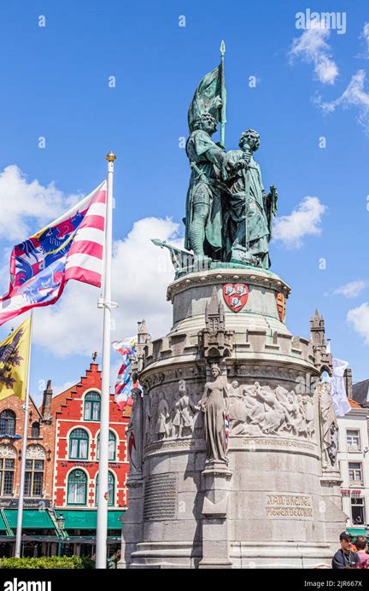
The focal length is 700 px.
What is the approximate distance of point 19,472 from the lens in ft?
175

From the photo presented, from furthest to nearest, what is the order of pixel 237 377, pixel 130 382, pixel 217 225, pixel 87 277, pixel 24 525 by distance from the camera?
pixel 24 525 > pixel 130 382 > pixel 217 225 > pixel 237 377 > pixel 87 277

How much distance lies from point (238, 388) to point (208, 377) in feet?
3.73

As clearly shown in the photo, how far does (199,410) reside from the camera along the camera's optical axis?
21660 millimetres

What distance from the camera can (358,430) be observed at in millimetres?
58348

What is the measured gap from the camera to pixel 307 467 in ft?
72.7

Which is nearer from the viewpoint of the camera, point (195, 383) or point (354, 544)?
point (354, 544)

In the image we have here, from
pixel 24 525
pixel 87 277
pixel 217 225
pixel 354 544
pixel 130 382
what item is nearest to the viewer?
pixel 354 544

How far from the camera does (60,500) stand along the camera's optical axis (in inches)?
2103

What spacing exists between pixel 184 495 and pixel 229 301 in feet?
22.0

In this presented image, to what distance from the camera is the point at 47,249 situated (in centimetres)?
1865

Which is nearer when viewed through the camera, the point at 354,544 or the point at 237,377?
the point at 354,544

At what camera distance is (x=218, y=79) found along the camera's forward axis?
2934 cm

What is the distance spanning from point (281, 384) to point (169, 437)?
3938 mm

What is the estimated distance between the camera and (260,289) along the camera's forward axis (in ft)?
80.9

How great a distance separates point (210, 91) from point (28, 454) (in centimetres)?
3535

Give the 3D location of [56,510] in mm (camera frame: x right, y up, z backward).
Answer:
(-9585, -16121, -52699)

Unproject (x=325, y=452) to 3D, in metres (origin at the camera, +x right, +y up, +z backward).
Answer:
(4.74, -5.28, -23.66)

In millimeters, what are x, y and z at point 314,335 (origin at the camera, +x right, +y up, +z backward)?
(4763, -1451, -25612)

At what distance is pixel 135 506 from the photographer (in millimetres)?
24190

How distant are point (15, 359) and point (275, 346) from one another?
12.2 m

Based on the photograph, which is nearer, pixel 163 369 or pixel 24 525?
pixel 163 369

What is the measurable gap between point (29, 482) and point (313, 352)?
35852mm
